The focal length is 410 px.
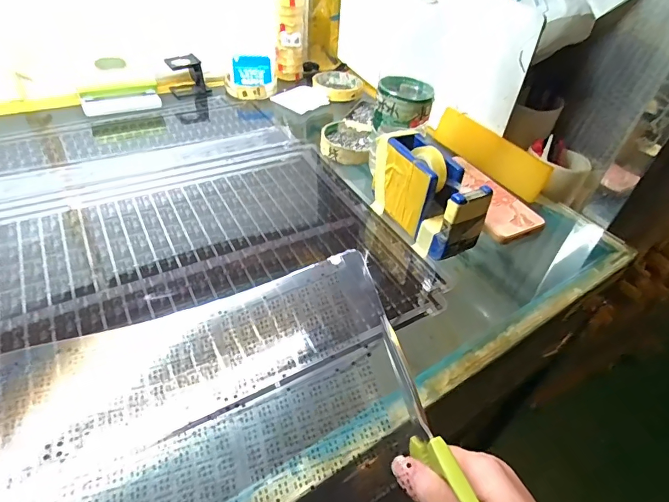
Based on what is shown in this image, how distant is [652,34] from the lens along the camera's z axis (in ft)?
1.48

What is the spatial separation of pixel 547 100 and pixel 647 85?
15.8cm

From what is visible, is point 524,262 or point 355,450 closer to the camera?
point 355,450

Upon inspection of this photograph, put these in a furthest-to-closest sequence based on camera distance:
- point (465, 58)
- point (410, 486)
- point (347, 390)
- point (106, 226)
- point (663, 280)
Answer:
point (663, 280), point (465, 58), point (106, 226), point (347, 390), point (410, 486)

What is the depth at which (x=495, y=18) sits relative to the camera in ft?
1.65

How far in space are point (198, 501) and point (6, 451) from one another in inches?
4.55

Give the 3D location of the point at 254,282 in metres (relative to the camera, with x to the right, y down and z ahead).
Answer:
(-0.071, 0.028, 0.374)

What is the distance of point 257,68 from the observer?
676 millimetres

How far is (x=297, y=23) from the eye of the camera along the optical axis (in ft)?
2.28

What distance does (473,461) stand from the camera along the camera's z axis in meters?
0.25

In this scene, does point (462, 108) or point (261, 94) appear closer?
point (462, 108)

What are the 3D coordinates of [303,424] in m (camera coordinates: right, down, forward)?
(-0.020, 0.114, 0.271)

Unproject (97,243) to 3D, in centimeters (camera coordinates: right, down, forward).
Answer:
(-22.2, -0.7, 40.1)

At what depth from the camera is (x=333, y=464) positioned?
0.843 feet

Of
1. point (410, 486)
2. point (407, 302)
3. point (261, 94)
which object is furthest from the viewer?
point (261, 94)

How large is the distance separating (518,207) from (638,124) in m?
0.18

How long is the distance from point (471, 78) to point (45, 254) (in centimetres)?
54.6

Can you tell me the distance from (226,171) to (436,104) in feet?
1.14

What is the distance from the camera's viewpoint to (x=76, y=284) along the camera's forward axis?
36.1 cm

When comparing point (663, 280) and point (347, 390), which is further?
point (663, 280)

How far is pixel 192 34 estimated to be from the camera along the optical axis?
0.74 metres

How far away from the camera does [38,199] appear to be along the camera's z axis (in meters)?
0.44

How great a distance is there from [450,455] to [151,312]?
25.1cm
